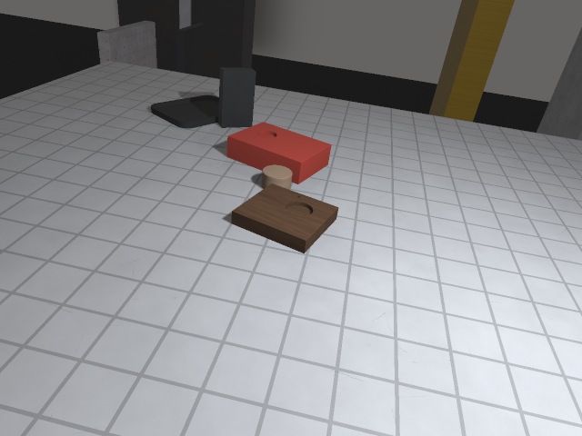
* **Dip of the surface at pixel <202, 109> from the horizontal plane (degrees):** 0°
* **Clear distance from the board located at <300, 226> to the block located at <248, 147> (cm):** 4.9 centimetres
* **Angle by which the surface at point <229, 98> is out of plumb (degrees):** 0°
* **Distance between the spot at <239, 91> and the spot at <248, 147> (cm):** 15.1 centimetres
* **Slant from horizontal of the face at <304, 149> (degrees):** 0°
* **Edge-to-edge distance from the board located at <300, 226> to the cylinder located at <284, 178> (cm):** 0.5 centimetres
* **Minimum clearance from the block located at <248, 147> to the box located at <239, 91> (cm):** 6.2 centimetres
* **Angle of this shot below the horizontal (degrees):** 31°
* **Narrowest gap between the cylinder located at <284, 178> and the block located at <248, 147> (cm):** 0.7 centimetres
